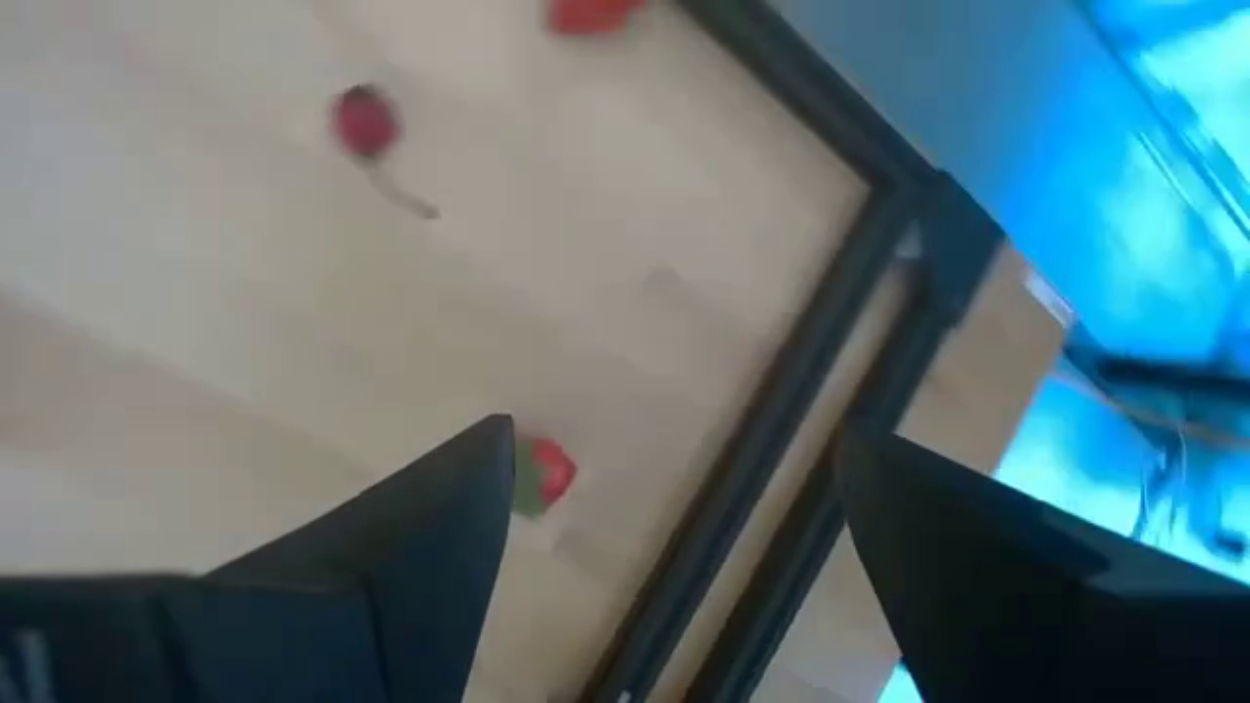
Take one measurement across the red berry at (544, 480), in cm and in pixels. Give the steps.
Actual size ≈ 3.2 cm
Edge pixels: (543, 515), (547, 439)
Apparent size = √((547 − 543)² + (515 − 439)²) = 76 px
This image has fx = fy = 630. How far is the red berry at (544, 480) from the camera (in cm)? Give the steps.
Depth = focal length × actual size / apparent size = 630 × 3.2 / 76 = 26.5 cm
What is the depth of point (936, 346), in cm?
33.2
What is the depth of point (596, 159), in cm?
26.8
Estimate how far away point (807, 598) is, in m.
0.319
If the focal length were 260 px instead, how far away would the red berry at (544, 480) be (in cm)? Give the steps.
Depth = focal length × actual size / apparent size = 260 × 3.2 / 76 = 10.9 cm
